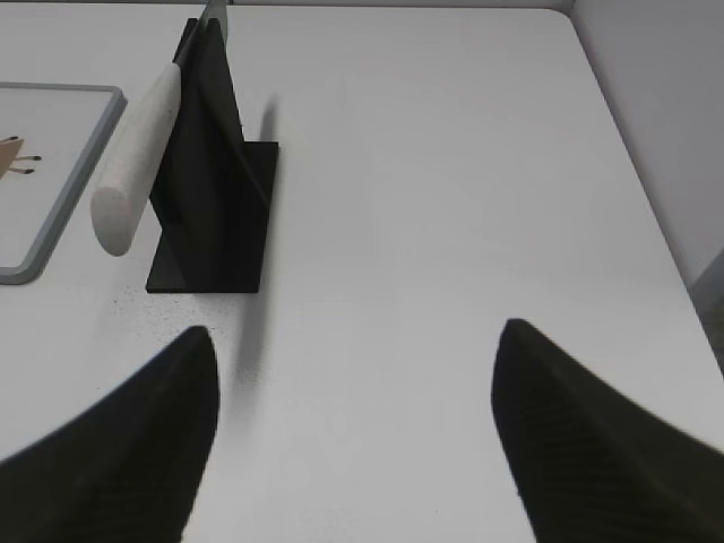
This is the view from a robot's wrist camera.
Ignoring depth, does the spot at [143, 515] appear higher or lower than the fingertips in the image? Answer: lower
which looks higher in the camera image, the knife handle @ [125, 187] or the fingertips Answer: the knife handle @ [125, 187]
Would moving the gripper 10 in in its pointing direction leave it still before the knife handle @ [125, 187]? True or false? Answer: false
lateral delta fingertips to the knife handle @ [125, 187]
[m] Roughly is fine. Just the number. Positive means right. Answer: -0.10
